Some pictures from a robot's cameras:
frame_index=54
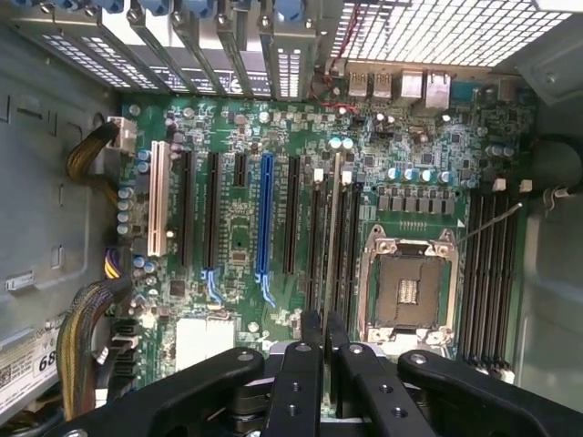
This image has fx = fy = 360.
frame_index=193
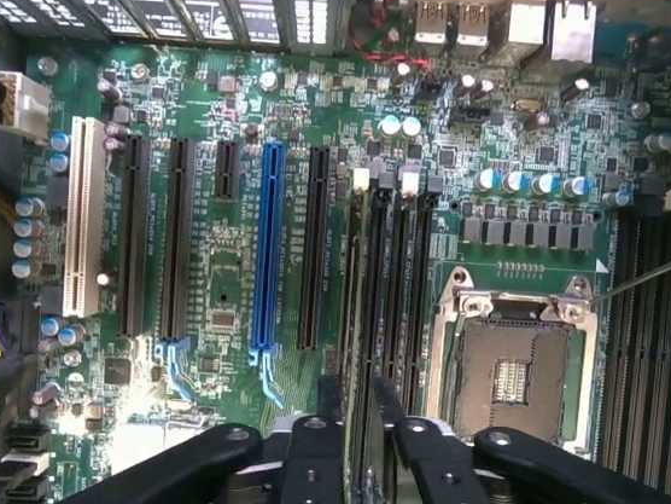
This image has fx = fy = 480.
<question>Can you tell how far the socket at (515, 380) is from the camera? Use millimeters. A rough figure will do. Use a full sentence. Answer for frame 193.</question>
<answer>Relative to the camera, the socket at (515, 380) sits at a depth of 221 millimetres.</answer>
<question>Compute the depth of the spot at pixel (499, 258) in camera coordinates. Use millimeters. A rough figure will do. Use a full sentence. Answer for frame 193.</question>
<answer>The spot at pixel (499, 258) has a depth from the camera of 220 millimetres.</answer>
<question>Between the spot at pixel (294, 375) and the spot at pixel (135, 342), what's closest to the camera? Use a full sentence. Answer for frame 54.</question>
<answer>Between the spot at pixel (294, 375) and the spot at pixel (135, 342), the lens is nearest to the spot at pixel (294, 375).</answer>
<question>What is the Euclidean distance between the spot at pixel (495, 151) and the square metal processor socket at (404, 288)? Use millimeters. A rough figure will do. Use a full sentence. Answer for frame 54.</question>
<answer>A straight line from the spot at pixel (495, 151) to the square metal processor socket at (404, 288) would be 125 millimetres long.</answer>
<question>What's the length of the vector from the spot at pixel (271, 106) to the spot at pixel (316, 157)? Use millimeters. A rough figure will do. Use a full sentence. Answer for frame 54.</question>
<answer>Going straight from the spot at pixel (271, 106) to the spot at pixel (316, 157) covers 52 millimetres.</answer>
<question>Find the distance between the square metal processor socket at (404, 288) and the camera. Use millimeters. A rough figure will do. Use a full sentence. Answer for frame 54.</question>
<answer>Along the camera's viewing axis, the square metal processor socket at (404, 288) is 282 millimetres out.</answer>
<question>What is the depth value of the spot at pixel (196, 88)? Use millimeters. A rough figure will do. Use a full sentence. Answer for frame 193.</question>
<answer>Relative to the camera, the spot at pixel (196, 88) sits at a depth of 211 millimetres.</answer>
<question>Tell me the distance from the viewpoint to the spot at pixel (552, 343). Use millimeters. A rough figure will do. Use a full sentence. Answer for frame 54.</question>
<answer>The spot at pixel (552, 343) lies at roughly 254 millimetres from the camera.</answer>
